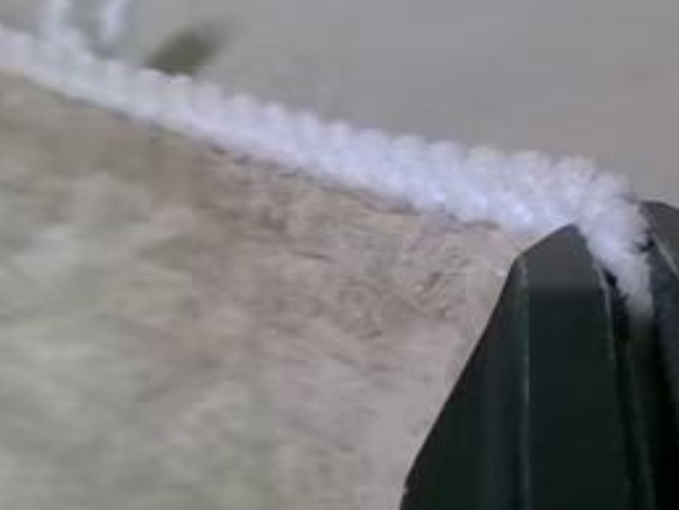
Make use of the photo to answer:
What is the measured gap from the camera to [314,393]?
0.122 m

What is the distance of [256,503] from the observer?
0.121m

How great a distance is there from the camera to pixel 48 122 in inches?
7.36

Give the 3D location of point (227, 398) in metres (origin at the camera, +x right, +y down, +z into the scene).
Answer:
(-0.013, 0.017, 0.129)

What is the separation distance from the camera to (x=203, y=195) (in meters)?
0.150

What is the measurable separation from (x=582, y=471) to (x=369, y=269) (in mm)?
65

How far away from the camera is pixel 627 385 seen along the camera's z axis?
0.235 feet

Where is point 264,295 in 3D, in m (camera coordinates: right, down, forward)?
(-0.009, 0.005, 0.132)

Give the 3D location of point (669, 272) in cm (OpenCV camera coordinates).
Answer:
(2.5, 0.1, 7.6)

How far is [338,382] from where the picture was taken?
12.0 cm

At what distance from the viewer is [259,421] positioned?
12.5cm

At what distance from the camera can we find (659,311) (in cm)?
7.6

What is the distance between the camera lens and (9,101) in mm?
198
